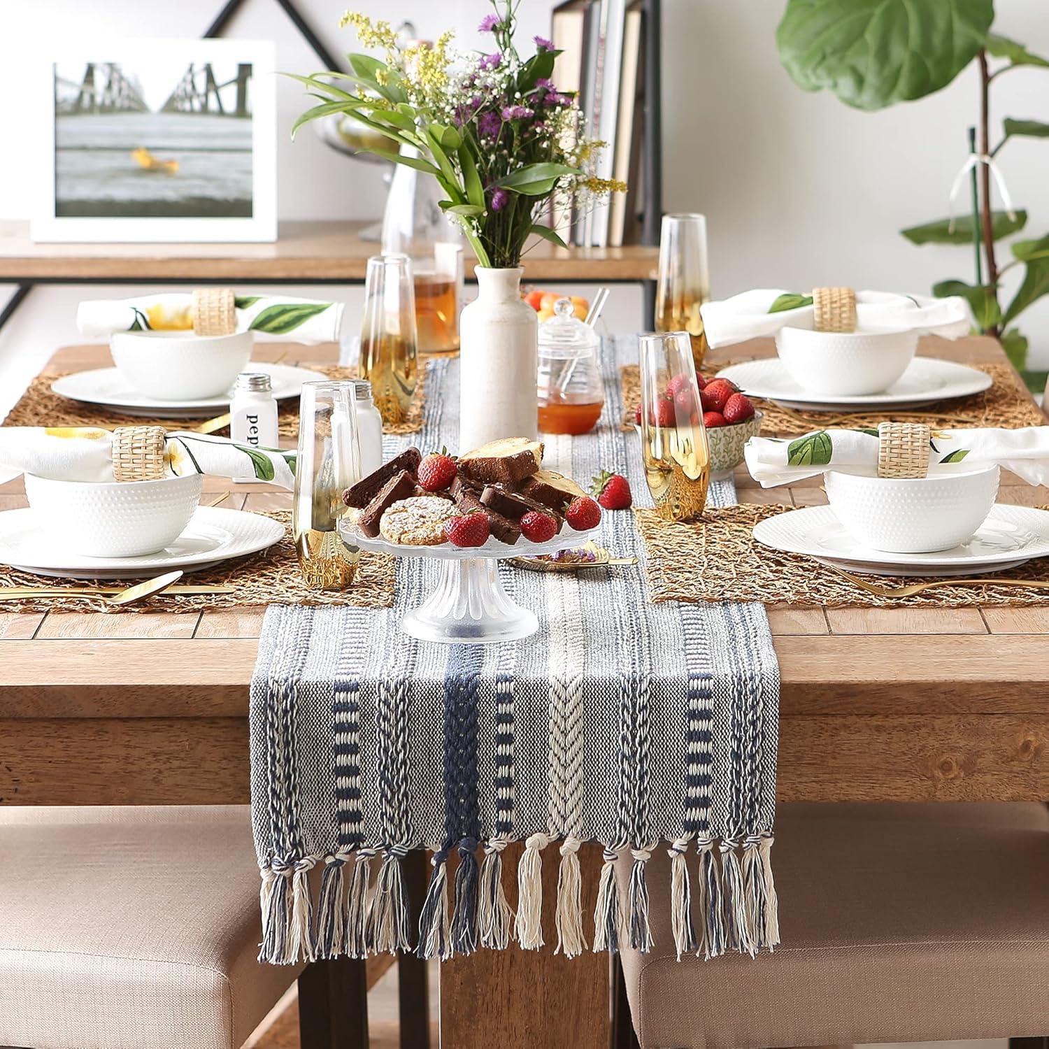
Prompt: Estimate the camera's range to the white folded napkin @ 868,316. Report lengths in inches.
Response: Around 93 inches.

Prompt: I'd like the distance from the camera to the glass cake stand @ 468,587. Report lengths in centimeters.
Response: Somewhere near 169 centimeters.

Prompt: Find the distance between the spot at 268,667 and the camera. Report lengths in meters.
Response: It's roughly 1.63 meters from the lens.

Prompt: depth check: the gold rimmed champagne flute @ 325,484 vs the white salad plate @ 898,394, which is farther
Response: I'd go with the white salad plate.

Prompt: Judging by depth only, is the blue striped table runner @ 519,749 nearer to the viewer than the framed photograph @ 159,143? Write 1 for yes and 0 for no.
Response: 1

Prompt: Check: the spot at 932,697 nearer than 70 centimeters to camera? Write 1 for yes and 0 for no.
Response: 0

